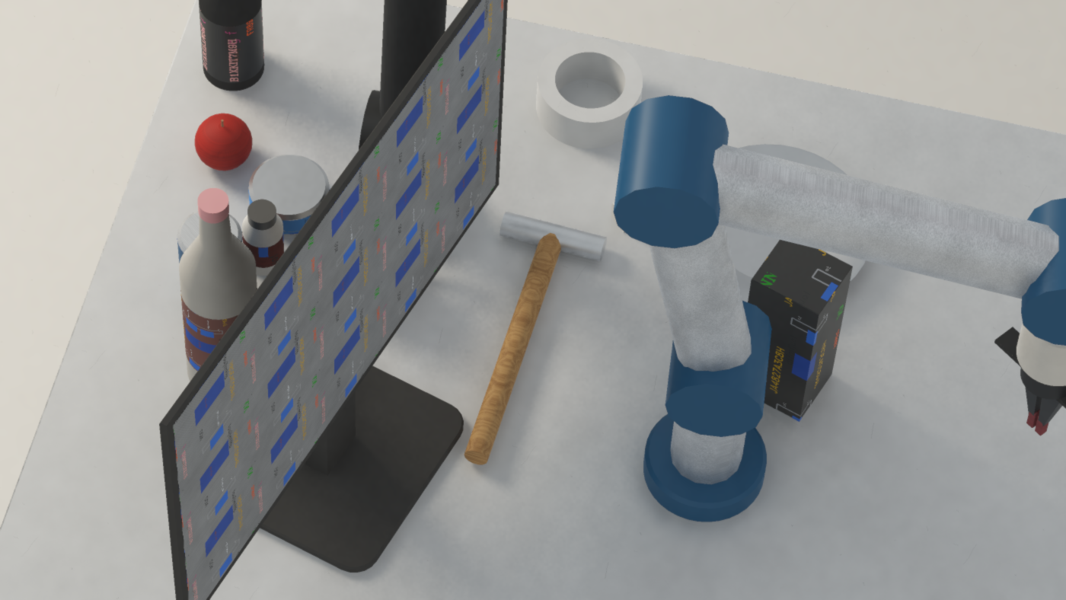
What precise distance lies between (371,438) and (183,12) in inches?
52.33

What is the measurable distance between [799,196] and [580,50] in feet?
2.364

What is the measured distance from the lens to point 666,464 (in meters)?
3.673

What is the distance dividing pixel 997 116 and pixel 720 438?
4.519ft

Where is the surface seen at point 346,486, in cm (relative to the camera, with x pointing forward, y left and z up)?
(367.5, 18.8, -18.8)

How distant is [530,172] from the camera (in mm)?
3909

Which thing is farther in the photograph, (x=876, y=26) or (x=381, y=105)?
(x=876, y=26)

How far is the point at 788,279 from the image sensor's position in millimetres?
3601

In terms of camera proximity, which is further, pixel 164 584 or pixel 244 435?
pixel 164 584

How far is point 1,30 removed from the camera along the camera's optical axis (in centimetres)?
486.2

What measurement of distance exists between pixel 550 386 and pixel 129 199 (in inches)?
19.64

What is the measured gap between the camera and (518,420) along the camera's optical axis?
373.7 centimetres

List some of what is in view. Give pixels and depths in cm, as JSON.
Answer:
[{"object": "can", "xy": [290, 188], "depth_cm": 384.4}, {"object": "bottle", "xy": [263, 234], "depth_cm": 376.8}]

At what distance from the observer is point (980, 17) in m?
4.933

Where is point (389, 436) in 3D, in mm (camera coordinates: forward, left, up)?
(3709, 146, -139)

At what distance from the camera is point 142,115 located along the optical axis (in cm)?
479.3

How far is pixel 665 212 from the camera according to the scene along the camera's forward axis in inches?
128.07

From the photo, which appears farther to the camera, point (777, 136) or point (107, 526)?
point (777, 136)
